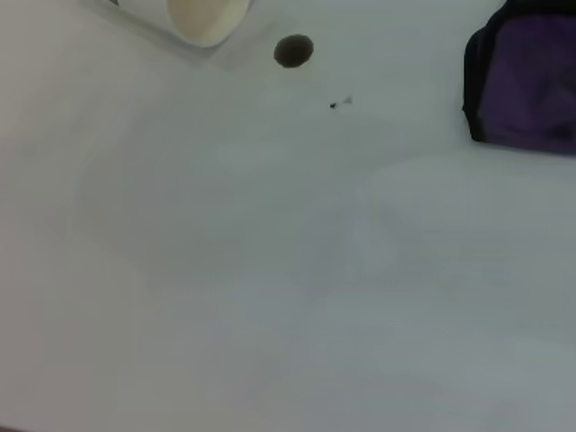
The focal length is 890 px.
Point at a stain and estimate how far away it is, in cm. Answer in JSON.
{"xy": [295, 49], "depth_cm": 63.4}
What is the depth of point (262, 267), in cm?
53.9
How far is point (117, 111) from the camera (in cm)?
61.7
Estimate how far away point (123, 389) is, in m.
0.505
